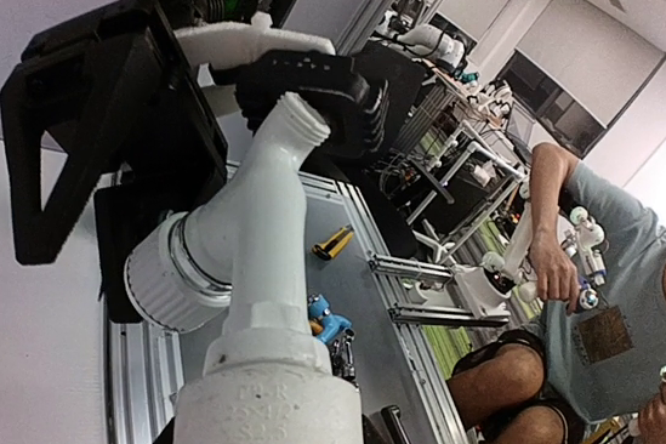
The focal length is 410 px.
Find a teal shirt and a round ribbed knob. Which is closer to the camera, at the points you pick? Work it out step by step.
Teal shirt: pixel (614, 386), depth ≈ 65.7 cm
Round ribbed knob: pixel (175, 295), depth ≈ 14.8 cm
Depths: 14.8 < 65.7
Closer: round ribbed knob
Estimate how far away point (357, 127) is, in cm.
14.4
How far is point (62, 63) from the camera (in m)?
0.127
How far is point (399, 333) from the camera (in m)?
0.736
